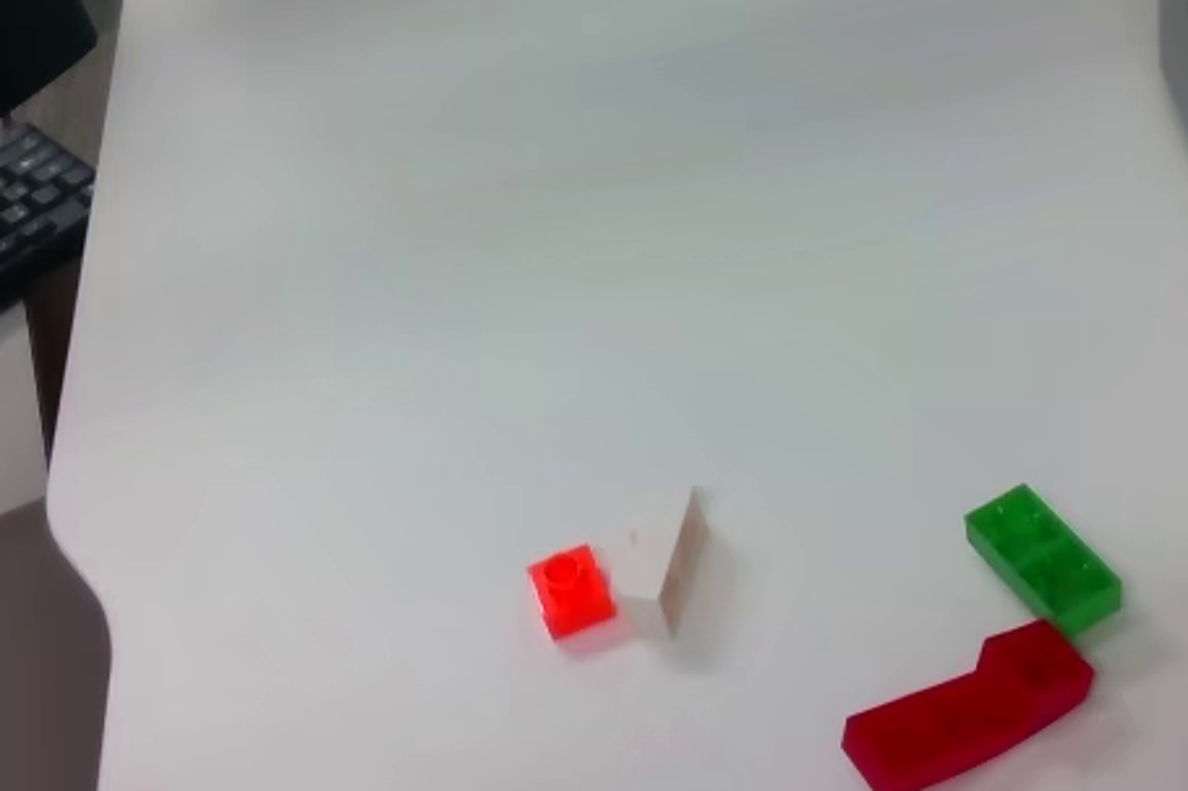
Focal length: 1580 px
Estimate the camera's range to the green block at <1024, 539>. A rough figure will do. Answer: That's 33 centimeters.
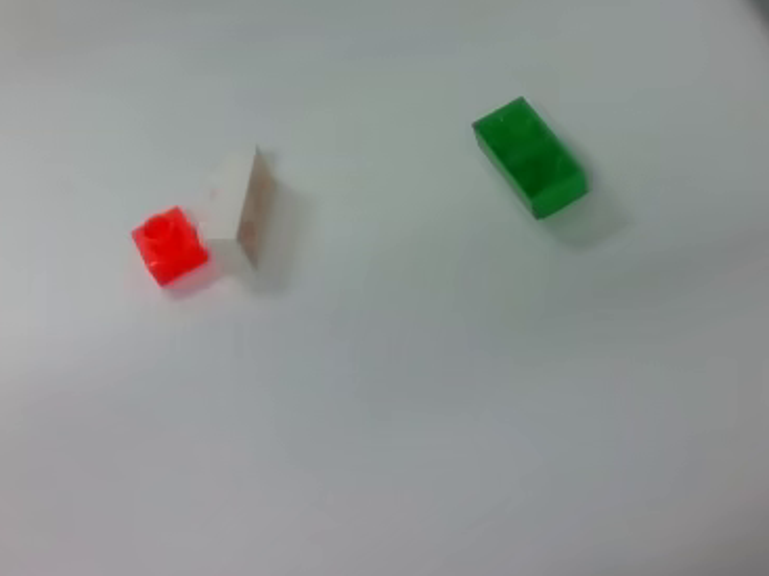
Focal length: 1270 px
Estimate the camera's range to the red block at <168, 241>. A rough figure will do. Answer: That's 34 centimeters.
